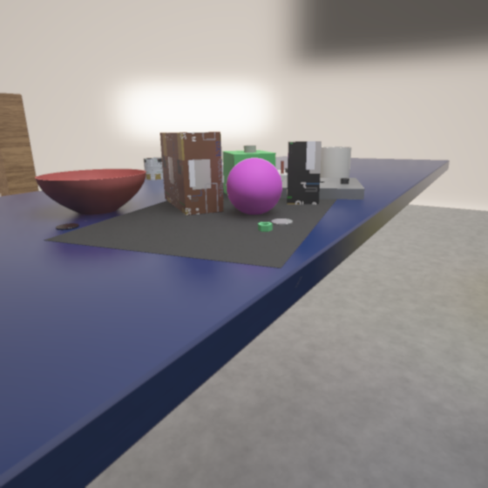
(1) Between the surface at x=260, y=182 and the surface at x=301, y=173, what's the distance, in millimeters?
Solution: about 105 millimetres
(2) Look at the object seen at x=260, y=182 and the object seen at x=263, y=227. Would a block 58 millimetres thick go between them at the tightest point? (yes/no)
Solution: no
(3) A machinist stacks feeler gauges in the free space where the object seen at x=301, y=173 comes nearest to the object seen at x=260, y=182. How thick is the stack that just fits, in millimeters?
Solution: about 41 millimetres
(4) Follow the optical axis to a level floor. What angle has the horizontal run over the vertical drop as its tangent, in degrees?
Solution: about 73°
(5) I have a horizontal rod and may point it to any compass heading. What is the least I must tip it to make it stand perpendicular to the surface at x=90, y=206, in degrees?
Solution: about 50°
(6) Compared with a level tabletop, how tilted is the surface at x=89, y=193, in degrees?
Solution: about 60°
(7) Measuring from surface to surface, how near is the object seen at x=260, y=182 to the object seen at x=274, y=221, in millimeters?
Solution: about 19 millimetres
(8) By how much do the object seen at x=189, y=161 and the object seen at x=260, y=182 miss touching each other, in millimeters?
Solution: about 9 millimetres
